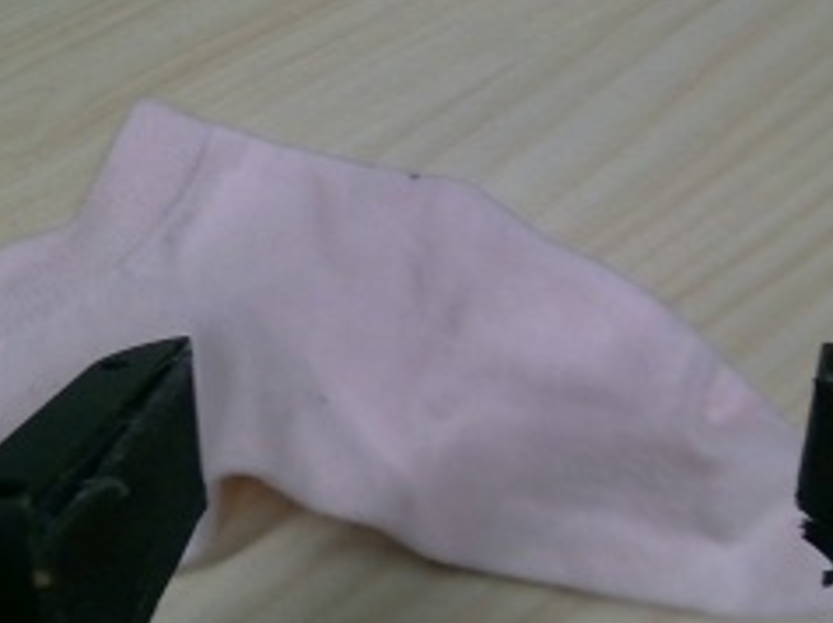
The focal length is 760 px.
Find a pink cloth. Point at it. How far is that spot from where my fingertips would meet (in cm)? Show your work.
Where the fingertips would meet: pixel (499, 393), depth ≈ 11.4 cm
Pink cloth: pixel (456, 386), depth ≈ 16.1 cm
Forward = object depth - fingertip depth = 16.1 - 11.4 = 4.7 cm
Right of the fingertips ≈ -0.5 cm
Down from the fingertips ≈ 0.2 cm
Straight-line distance = √(forward² + right² + down²) = √(4.7² + (-0.5)² + 0.2²) = 4.7 cm
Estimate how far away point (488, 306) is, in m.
0.168
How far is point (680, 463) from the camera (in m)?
0.158
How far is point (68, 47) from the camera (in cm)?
18.3
